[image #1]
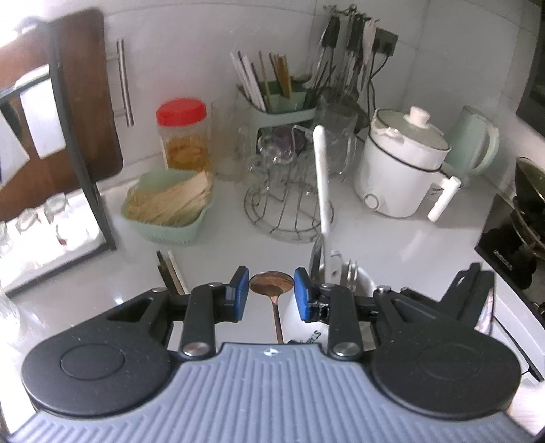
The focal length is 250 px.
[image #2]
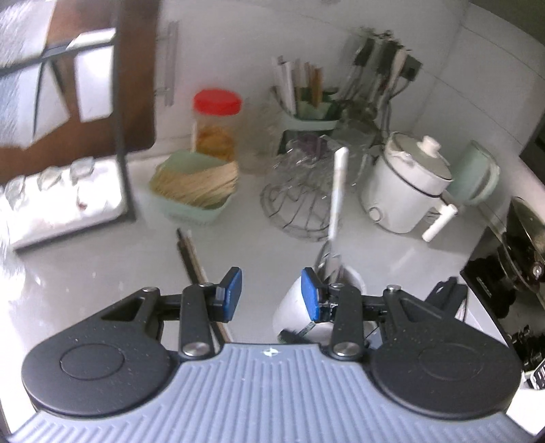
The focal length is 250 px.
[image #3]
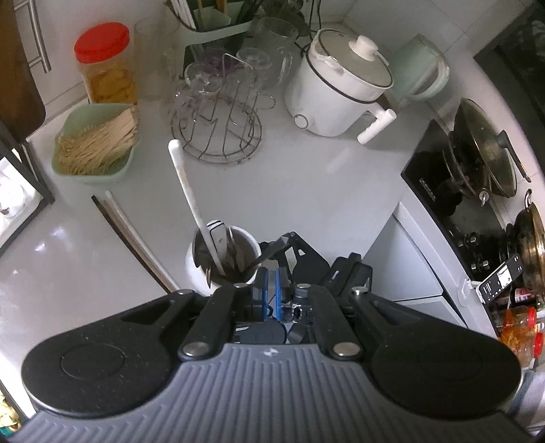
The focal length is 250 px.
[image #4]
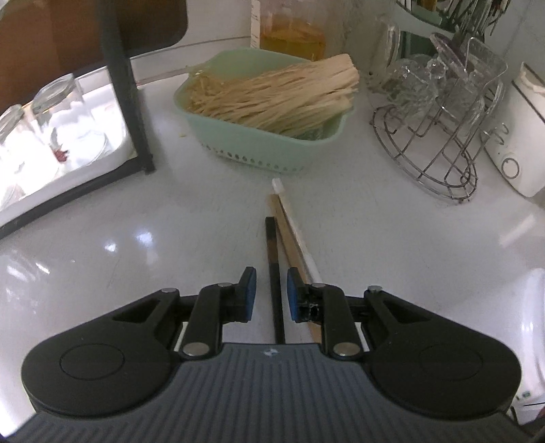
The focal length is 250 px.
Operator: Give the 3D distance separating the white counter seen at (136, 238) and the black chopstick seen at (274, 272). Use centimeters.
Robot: 11.3cm.
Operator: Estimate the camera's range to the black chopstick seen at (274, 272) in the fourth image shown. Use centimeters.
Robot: 18.2cm.
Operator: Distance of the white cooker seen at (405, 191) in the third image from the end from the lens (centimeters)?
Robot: 47.7cm.
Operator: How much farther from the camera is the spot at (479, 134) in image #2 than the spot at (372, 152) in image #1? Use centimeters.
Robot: 30.7cm.
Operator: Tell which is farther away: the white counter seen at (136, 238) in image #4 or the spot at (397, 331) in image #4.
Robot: The white counter seen at (136, 238) in image #4.
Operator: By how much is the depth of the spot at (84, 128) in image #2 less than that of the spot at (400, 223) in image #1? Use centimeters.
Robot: 18.4cm.
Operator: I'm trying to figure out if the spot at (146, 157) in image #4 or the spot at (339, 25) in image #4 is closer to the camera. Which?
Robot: The spot at (146, 157) in image #4.
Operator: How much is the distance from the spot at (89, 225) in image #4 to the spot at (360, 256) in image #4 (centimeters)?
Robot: 23.6cm.
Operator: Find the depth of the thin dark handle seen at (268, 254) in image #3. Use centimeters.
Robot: 30.1cm.
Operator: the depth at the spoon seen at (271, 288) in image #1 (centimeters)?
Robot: 15.7cm.
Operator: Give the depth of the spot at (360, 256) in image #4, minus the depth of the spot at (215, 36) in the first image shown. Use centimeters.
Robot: -20.0cm.
